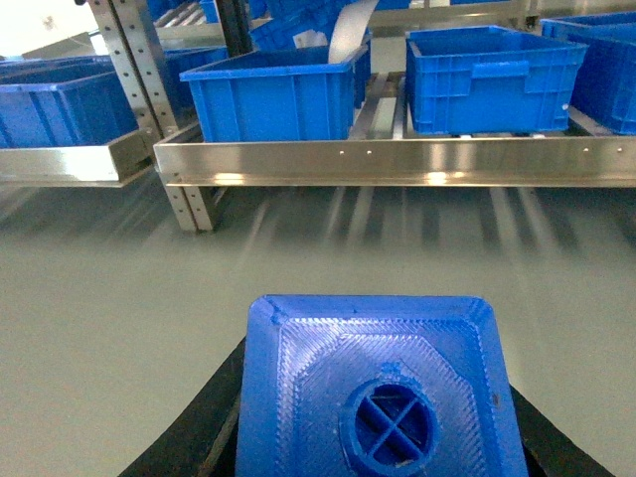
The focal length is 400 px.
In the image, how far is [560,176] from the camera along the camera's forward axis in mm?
801

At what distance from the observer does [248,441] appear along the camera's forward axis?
67mm

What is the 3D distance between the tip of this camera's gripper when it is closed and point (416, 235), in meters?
1.108

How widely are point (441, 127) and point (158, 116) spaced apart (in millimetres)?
715

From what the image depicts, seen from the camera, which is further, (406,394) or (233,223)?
(233,223)

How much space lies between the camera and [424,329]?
0.067 metres

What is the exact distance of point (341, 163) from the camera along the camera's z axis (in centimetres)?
87.9

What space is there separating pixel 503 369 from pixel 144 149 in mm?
1184

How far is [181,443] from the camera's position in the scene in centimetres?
6.3

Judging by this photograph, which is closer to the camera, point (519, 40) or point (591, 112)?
point (591, 112)

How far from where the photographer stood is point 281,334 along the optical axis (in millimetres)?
68

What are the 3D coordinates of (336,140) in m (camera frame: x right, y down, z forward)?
(0.022, -0.231, 0.860)

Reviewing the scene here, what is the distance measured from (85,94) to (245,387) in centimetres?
116.9

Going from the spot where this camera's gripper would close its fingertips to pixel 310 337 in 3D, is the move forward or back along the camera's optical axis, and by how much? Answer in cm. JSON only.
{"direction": "back", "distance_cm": 3.3}

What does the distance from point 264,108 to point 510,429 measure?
34.37 inches

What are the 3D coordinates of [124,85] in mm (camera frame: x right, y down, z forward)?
(-504, -407, 998)

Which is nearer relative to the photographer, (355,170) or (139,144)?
(355,170)

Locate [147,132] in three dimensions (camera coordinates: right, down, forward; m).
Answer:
(-0.478, -0.311, 1.071)

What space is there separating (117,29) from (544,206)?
1.239 m

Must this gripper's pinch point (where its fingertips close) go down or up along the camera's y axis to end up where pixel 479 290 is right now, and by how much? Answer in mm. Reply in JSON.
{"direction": "down", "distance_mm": 81}

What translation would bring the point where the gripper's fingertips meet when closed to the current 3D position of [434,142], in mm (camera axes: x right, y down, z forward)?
(211, -237, 709)

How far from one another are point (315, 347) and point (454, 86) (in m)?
0.885

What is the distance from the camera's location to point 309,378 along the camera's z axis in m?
0.065

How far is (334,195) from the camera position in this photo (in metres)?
1.382

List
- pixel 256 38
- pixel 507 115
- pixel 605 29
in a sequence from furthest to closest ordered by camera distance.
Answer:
pixel 256 38 > pixel 605 29 > pixel 507 115

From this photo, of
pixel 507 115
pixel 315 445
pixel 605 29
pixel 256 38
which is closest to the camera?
pixel 315 445

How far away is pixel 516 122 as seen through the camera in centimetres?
85.7
